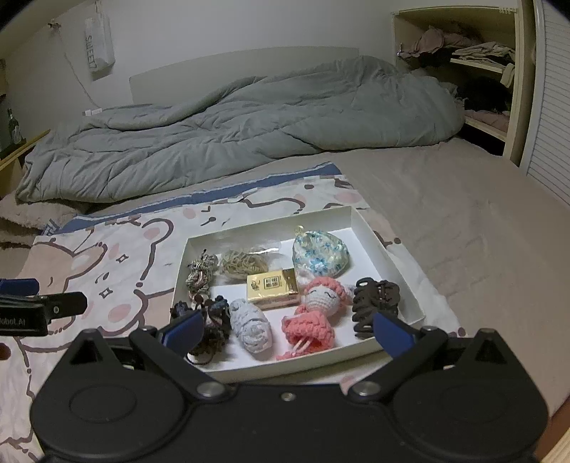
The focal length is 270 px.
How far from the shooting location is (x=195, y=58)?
96.6cm

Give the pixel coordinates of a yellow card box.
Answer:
[272, 286]

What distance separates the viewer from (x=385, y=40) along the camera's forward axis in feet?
3.493

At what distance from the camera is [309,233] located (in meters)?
0.451

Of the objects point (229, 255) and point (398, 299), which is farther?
point (229, 255)

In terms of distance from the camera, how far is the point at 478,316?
0.334m

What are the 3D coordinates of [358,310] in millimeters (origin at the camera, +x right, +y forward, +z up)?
(87, 329, -82)

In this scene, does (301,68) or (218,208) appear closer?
(218,208)

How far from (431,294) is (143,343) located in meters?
0.377

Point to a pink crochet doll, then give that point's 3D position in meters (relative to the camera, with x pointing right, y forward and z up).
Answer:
(316,306), at (0.033, 0.329, -0.074)

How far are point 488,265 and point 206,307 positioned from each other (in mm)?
503

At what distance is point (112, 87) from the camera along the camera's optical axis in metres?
0.924

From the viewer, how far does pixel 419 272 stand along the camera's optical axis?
0.389 meters

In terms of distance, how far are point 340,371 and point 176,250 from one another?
39.8 cm

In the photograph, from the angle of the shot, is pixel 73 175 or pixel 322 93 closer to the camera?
pixel 73 175

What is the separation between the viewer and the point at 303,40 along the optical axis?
102.1 cm

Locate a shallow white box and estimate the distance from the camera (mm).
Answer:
(377, 245), 404 mm

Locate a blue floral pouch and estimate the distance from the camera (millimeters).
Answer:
[320, 256], 419 millimeters

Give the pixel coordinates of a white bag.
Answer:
[97, 42]

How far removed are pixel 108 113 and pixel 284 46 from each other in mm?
886

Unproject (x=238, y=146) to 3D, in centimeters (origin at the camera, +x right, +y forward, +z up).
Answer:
(-16.9, 79.6, 32.1)

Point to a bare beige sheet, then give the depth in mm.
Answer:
[480, 221], 507 mm

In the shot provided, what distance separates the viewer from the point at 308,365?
282mm
